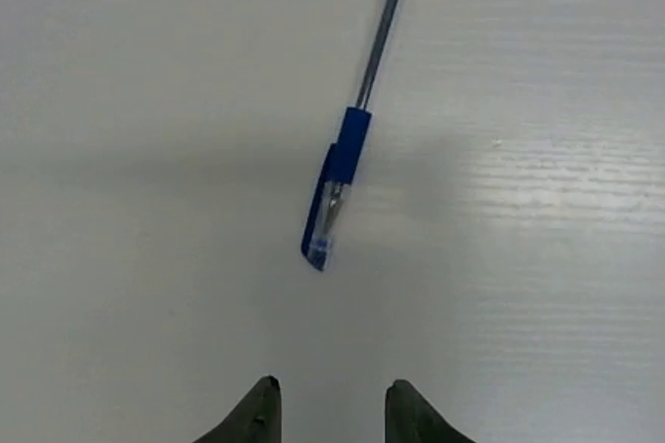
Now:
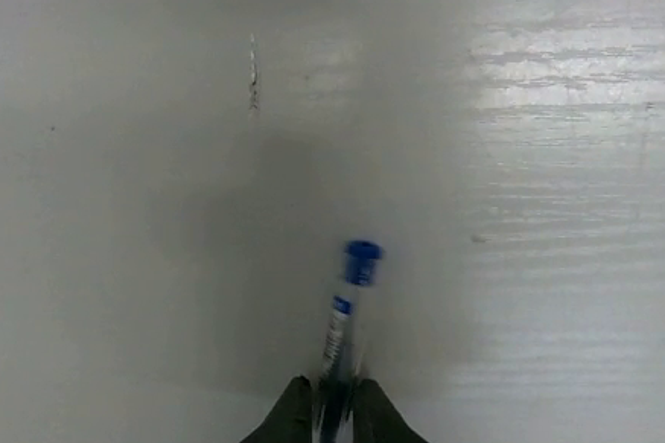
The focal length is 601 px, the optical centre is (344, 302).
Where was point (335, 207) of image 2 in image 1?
out of view
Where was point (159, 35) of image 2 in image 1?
out of view
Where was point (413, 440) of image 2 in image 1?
on the gripper
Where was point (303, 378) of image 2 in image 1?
on the gripper
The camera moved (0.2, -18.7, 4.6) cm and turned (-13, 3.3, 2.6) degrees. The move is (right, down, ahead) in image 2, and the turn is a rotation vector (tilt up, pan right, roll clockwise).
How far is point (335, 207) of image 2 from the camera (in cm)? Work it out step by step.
In image 1: out of view, so can't triangulate
Depth by eye ~ 13.2 cm
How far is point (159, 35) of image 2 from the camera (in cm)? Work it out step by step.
In image 1: out of view, so can't triangulate
Depth by eye ~ 12.0 cm
